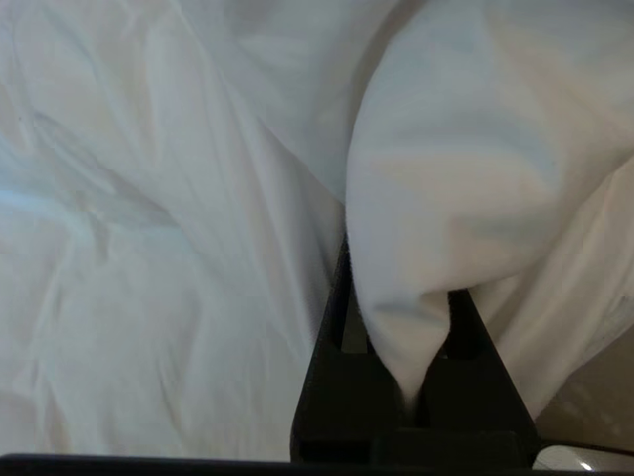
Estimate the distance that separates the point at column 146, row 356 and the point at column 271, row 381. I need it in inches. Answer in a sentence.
A straight line from the point at column 146, row 356 to the point at column 271, row 381 would be 2.8 inches long.

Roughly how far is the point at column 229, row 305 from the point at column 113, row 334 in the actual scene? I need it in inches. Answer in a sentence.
The distance from the point at column 229, row 305 to the point at column 113, row 334 is 2.7 inches.

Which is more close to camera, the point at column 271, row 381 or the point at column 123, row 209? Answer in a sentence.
In the depth comparison of the point at column 271, row 381 and the point at column 123, row 209, the closer one is the point at column 271, row 381.

